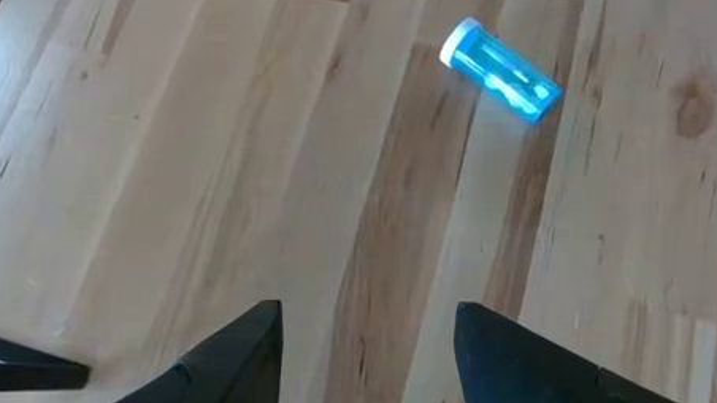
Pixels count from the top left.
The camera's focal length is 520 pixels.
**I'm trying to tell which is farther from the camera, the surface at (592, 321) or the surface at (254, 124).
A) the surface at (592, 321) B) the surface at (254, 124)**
B)

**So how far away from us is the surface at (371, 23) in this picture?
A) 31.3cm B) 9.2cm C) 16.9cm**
A)

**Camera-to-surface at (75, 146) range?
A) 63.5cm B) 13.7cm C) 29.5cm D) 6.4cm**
C)

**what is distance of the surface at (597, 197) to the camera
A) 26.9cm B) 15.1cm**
A)

